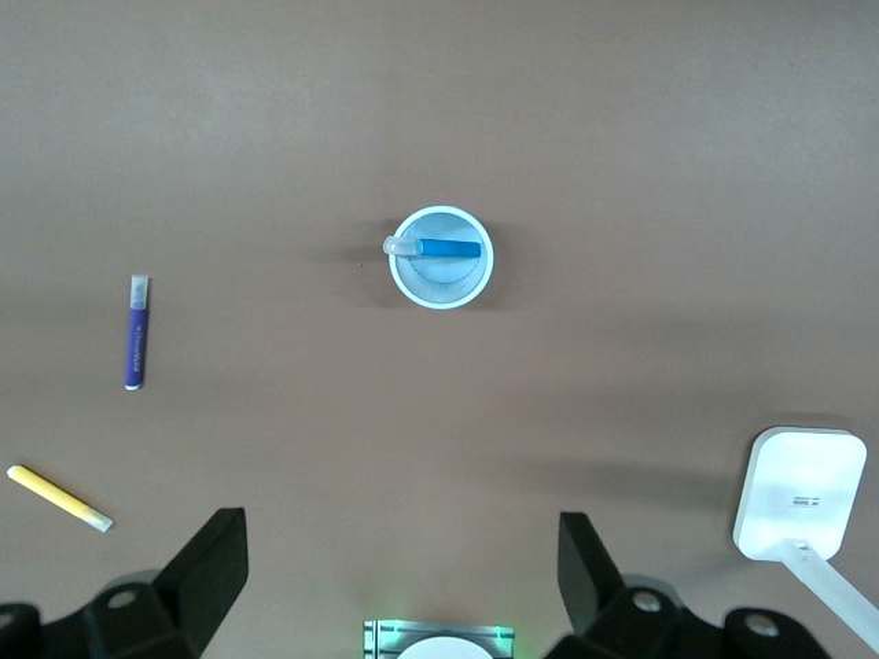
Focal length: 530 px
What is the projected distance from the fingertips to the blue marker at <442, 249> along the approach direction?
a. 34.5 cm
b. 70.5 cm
a. 34.5 cm
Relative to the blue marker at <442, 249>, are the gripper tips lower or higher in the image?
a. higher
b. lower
b. lower
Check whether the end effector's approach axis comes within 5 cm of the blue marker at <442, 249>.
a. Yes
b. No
b. No
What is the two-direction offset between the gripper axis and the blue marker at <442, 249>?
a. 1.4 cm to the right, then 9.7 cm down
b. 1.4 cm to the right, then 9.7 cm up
b. 1.4 cm to the right, then 9.7 cm up
